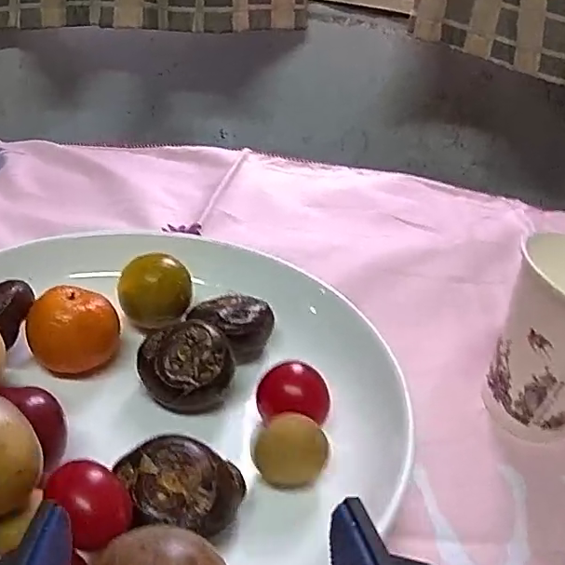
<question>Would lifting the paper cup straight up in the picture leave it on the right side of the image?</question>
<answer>yes</answer>
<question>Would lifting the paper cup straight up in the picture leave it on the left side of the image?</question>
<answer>no</answer>
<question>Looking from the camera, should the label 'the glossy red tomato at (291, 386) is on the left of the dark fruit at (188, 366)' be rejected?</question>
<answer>yes</answer>
